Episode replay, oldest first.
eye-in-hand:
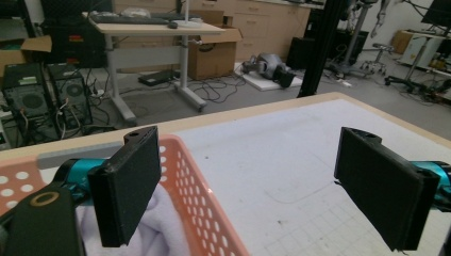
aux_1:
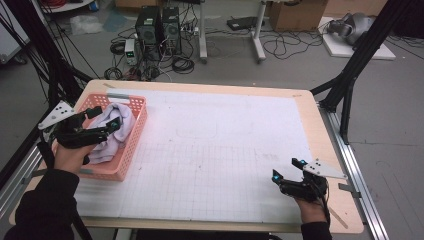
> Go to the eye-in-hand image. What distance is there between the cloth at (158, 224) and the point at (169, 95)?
roughly 1.962 m
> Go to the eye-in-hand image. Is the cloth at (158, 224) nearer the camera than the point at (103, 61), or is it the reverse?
the cloth at (158, 224)
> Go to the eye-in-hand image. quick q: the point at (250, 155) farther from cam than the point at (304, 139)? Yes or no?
no
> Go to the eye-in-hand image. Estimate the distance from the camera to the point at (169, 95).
roughly 2.083 m
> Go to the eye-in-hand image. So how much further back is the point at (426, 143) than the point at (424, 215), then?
roughly 0.464 m
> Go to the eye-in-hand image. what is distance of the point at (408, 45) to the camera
roughly 3.520 m
